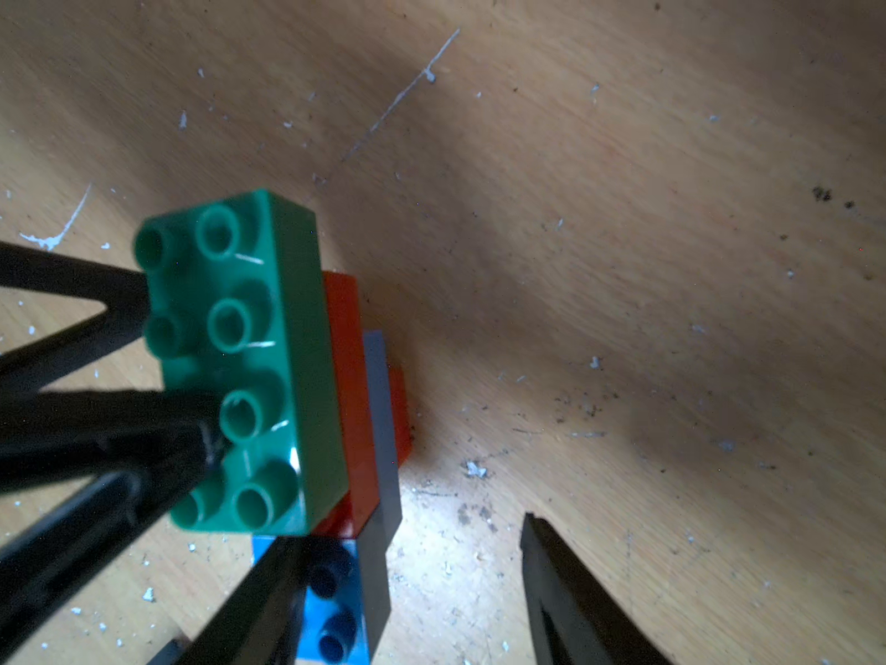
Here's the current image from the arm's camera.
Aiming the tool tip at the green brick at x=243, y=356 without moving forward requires 32mm left and 52mm up.
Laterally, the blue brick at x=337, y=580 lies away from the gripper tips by 16mm left.
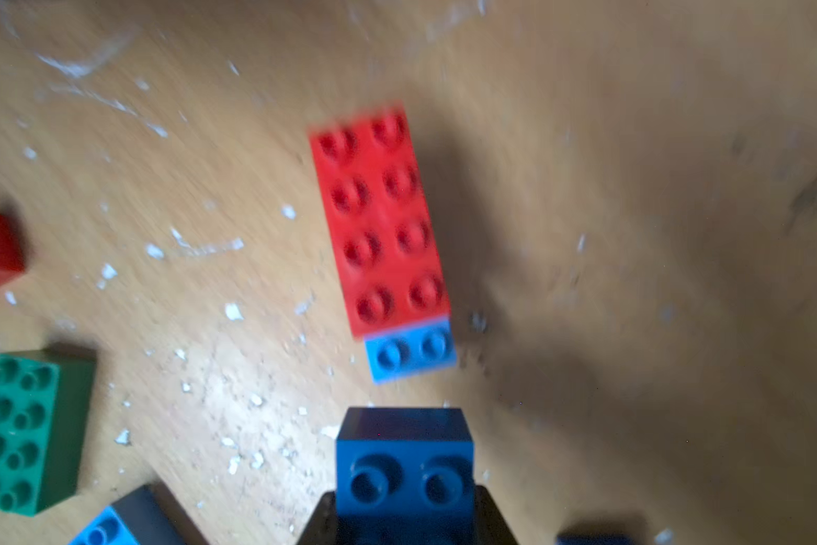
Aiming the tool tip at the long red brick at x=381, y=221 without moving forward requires 3mm left and 62mm up.
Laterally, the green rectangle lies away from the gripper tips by 164mm left.
